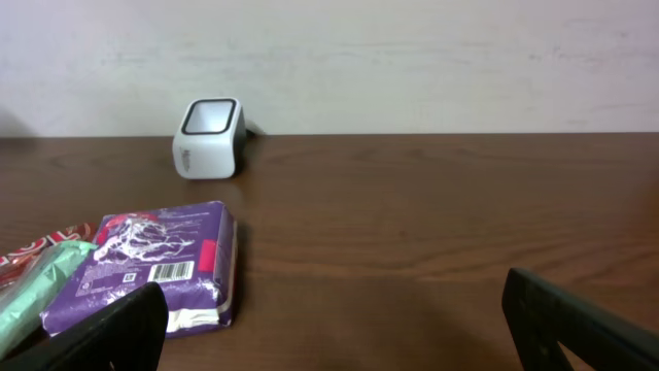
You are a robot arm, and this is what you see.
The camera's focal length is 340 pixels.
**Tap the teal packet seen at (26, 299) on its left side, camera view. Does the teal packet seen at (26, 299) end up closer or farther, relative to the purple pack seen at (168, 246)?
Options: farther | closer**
closer

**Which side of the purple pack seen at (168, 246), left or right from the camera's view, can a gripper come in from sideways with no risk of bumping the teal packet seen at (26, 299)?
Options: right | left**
right

